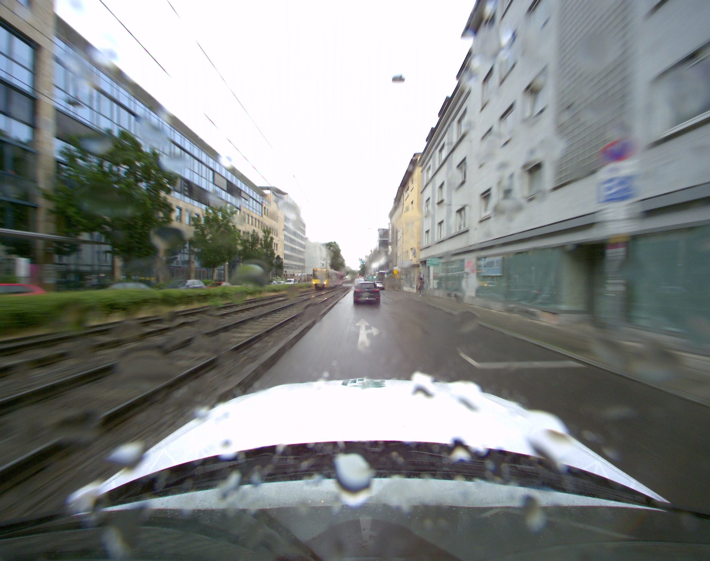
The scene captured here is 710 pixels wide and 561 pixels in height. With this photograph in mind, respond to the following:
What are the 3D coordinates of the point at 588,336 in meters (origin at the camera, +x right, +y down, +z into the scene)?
(5.70, 1.42, 6.62)

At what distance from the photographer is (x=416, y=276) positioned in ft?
99.9

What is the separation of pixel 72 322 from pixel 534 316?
15100 millimetres

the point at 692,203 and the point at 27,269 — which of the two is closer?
the point at 692,203

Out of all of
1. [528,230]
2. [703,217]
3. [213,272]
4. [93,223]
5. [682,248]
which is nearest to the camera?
[703,217]

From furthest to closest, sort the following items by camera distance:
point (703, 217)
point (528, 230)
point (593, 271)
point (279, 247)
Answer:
point (279, 247) > point (528, 230) > point (593, 271) > point (703, 217)

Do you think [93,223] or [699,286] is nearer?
[699,286]

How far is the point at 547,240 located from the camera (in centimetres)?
885

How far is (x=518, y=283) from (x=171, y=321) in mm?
13616

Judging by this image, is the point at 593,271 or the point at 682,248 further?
the point at 593,271

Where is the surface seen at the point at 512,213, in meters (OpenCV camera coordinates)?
(6.09, -2.57, 10.61)

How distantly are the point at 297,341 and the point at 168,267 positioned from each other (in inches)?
1118

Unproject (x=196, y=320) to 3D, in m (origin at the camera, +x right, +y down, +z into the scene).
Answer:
(-6.45, 1.64, 10.50)

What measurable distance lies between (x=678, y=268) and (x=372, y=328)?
7.04 meters

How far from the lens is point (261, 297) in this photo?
21.6 metres

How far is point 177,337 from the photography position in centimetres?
721

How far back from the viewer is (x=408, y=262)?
105 feet

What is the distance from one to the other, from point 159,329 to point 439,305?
12.4 m

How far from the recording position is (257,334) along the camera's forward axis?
7.98 m

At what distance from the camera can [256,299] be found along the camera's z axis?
66.2 feet

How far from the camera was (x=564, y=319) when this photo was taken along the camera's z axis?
327 inches

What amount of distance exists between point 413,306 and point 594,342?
9.80 meters

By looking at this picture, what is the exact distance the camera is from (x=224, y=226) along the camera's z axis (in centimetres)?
3132
